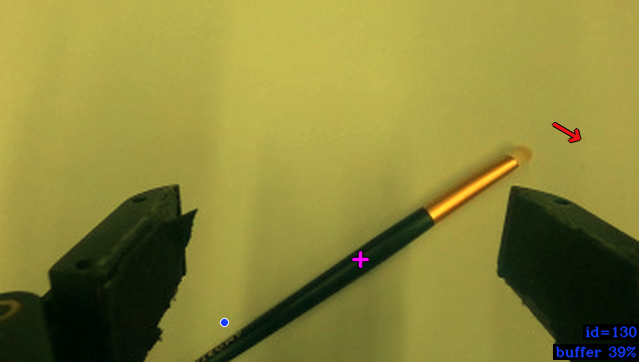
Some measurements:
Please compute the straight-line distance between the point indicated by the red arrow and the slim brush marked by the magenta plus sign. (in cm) 9.6 cm
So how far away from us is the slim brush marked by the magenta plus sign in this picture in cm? 14.1 cm
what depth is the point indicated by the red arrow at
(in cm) 15.9 cm
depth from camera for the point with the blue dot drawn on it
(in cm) 14.1 cm
